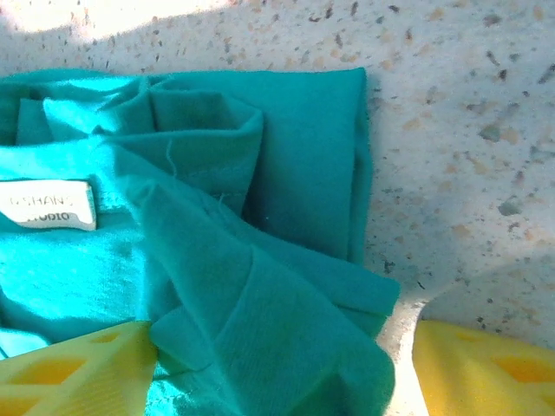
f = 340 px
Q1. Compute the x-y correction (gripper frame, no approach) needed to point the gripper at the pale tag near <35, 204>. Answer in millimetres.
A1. left: 74 mm / up: 30 mm

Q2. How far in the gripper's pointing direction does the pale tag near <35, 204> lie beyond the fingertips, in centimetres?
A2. 2.2 cm

